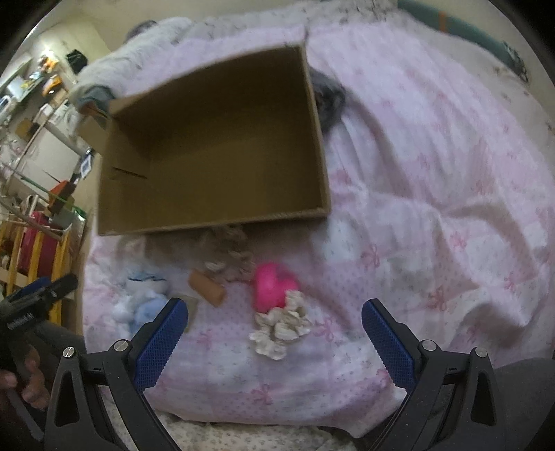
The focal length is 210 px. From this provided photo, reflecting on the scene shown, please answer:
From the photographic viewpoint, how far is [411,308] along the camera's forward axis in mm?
175

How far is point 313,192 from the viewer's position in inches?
9.65

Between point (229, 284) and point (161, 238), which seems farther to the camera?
point (161, 238)

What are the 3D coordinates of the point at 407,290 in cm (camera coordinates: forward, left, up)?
(18.3, -13.2, -5.0)

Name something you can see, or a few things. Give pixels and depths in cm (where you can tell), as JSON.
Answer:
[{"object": "open cardboard box", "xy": [215, 146], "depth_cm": 27.6}, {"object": "grey blanket", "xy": [132, 59]}, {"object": "light blue plush doll", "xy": [144, 298], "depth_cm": 19.9}, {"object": "pink patterned bedspread", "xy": [434, 194], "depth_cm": 21.2}, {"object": "pink heart plush", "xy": [272, 286], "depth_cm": 19.0}, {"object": "orange-brown cylinder", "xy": [208, 286], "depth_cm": 23.0}]

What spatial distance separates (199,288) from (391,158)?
0.29 m

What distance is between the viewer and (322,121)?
27.5cm

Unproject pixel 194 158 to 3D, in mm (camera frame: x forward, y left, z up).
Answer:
(283, 121, 122)

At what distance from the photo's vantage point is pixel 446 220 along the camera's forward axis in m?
0.19

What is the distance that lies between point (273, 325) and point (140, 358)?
14.6 cm

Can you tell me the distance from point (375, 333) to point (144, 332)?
0.10m

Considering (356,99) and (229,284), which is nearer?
(229,284)

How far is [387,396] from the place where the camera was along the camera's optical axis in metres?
0.15

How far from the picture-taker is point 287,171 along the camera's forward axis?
25.5cm

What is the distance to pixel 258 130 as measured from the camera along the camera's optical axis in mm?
263

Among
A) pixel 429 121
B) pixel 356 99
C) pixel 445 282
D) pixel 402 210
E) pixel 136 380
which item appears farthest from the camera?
pixel 356 99

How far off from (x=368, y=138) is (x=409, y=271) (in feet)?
0.65

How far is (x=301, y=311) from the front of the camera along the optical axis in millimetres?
182
